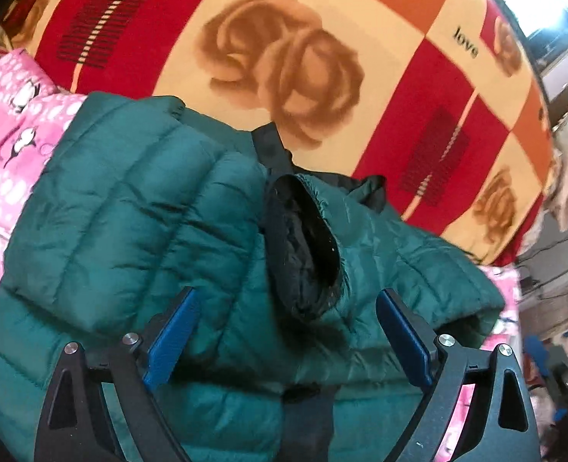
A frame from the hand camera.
far object the surface at (171, 221) vs the surface at (273, 214): The surface at (273, 214).
the surface at (397, 419) distance from lens: 16 cm.
farther from lens, the surface at (422, 157) or the surface at (152, 103): The surface at (422, 157).
the surface at (110, 185) camera depth: 11 cm.
